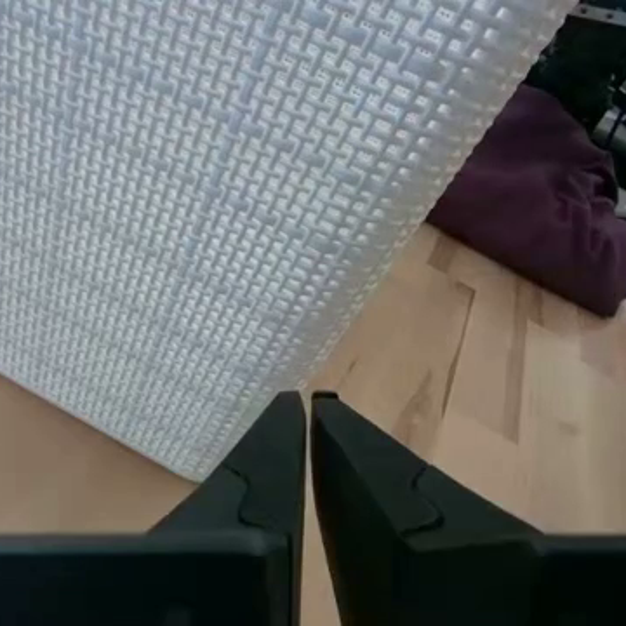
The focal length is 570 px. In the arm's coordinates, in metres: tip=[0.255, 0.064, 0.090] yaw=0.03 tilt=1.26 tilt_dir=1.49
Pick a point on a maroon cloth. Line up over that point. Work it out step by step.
Maroon cloth: at (524, 206)
Going straight down, the gripper lands at: (198, 606)
Gap right in the picture ~ 0.238 m
Gap up in the picture ~ 0.338 m
Picture right, in the arm's axes = (cos(yaw), sin(yaw)) = (cos(0.03), sin(0.03)) = (1.000, 0.030)
Picture up, in the arm's axes = (-sin(yaw), cos(yaw)) = (-0.030, 1.000)
Move = gap right * picture right + gap up * picture up = 0.238 * (1.000, 0.030) + 0.338 * (-0.030, 1.000) = (0.228, 0.345) m
Goal = tip + move = (0.255, 0.064) + (0.228, 0.345) = (0.483, 0.409) m
Length of the move = sqrt(0.228**2 + 0.345**2) = 0.414 m
Lined up before moving (within 0.02 m)? 0.414 >= 0.02, so no
